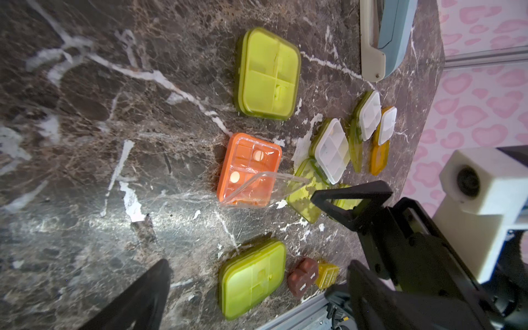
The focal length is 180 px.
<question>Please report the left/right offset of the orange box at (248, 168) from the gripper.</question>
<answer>left by 1.0 cm</answer>
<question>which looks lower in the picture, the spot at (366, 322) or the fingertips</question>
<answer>the spot at (366, 322)</answer>
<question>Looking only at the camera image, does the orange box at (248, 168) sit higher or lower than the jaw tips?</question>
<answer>higher</answer>
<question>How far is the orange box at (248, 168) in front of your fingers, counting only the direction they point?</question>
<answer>10.4 cm</answer>
